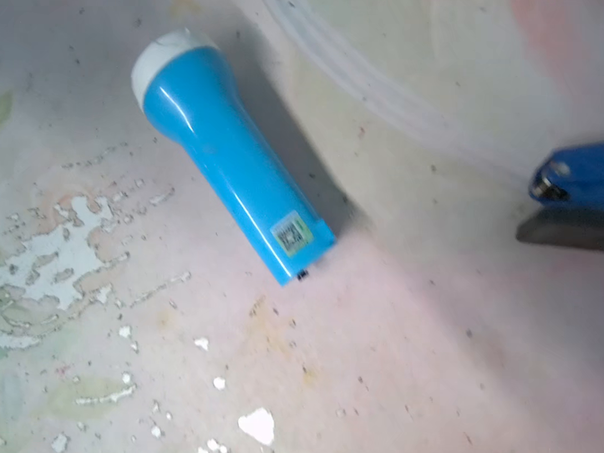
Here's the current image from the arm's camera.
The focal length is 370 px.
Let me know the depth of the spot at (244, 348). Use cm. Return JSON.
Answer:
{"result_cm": 20.8}
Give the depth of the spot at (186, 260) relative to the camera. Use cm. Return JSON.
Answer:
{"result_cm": 22.1}
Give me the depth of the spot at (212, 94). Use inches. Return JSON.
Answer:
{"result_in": 7.3}
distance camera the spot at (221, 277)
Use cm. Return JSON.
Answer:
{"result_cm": 21.5}
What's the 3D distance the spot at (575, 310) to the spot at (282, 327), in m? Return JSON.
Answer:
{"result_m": 0.152}
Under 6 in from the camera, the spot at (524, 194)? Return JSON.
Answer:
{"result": false}
